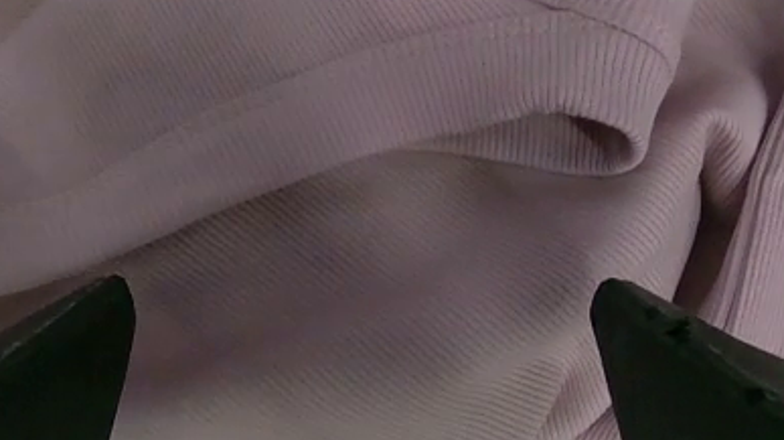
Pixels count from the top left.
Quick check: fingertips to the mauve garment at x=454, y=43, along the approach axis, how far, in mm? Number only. 51
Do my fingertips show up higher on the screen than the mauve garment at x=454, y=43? no
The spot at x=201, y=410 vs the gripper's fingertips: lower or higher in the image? lower
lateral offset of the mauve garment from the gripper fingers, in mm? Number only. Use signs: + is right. 17
